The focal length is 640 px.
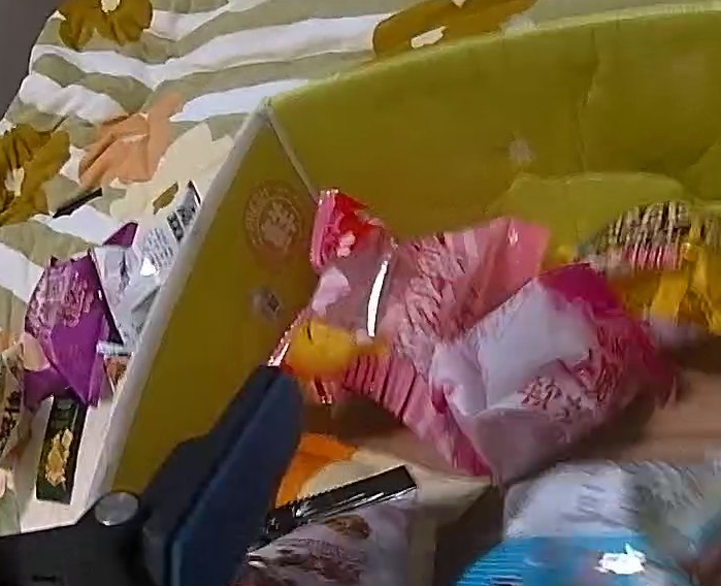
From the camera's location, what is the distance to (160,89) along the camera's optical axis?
3.800 feet

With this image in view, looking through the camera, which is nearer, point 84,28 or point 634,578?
point 634,578

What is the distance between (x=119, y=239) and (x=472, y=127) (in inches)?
11.34

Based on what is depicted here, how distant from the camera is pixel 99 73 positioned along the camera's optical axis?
118.1 centimetres

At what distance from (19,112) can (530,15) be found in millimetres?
1048

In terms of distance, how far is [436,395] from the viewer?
10.06 inches

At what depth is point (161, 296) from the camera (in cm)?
27.1

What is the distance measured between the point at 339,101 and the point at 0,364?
0.33 m

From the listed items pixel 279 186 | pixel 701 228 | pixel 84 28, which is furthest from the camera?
pixel 84 28

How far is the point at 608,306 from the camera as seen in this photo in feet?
0.68

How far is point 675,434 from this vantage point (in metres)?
0.23

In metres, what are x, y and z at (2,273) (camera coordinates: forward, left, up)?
(1.011, 0.653, 0.010)

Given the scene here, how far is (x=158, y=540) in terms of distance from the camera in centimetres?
8.0

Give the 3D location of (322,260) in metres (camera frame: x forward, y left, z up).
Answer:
(0.305, 0.018, 0.015)

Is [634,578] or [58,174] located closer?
[634,578]

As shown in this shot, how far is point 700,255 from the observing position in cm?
20.7

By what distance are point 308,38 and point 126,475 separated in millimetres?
825

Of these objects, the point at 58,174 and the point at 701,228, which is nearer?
the point at 701,228

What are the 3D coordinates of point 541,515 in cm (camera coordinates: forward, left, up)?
(18.0, -5.1, -6.9)

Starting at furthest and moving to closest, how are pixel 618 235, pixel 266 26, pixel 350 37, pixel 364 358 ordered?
pixel 266 26, pixel 350 37, pixel 364 358, pixel 618 235

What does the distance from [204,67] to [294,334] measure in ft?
3.03

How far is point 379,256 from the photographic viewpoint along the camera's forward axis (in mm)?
277

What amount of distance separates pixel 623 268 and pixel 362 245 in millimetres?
116
